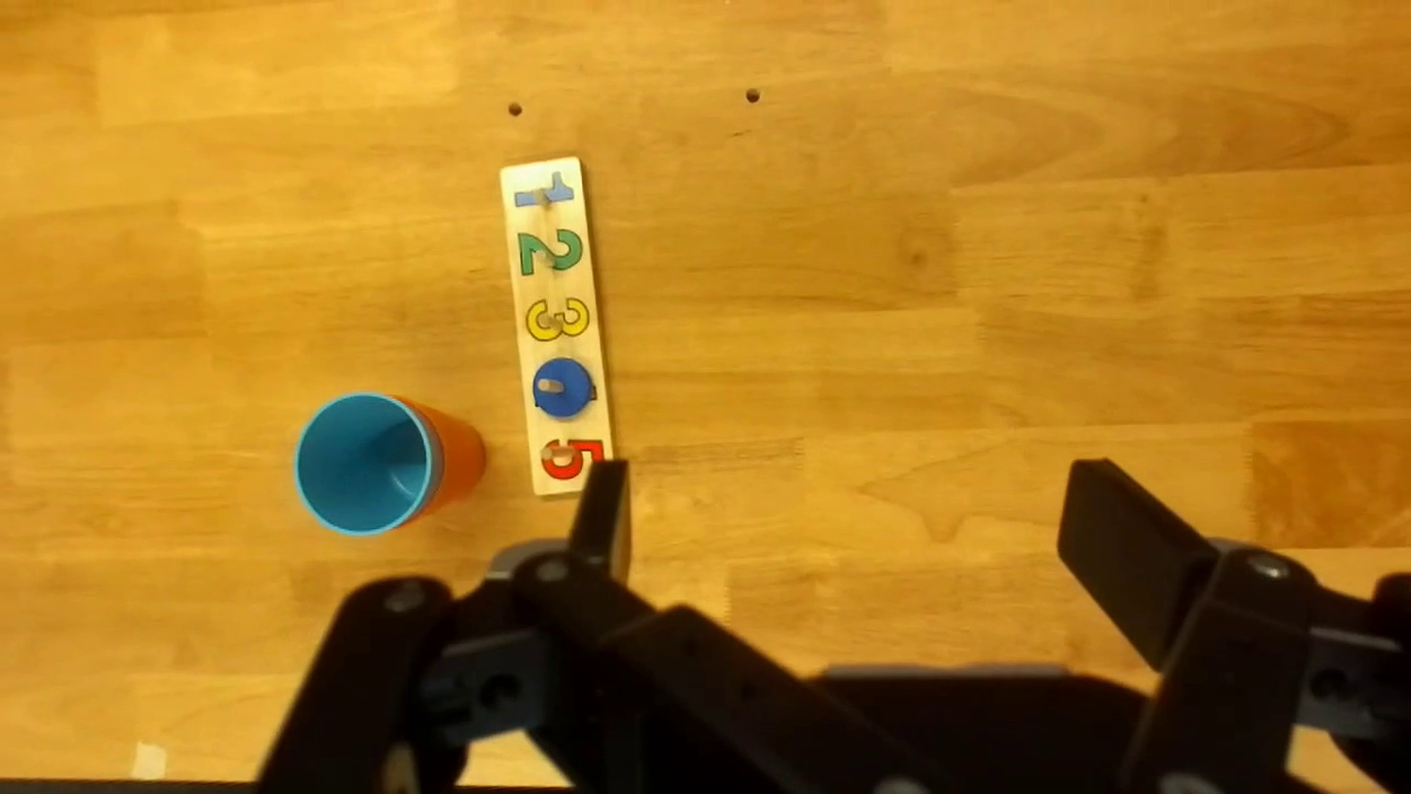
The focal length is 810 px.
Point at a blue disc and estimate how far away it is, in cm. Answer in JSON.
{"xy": [566, 393], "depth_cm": 51.9}
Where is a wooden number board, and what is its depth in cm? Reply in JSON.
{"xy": [541, 185], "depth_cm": 53.8}
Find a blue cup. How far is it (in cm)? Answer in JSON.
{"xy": [369, 448], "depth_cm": 50.9}
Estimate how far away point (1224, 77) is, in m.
0.493
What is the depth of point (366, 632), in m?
0.099
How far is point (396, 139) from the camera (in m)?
0.557
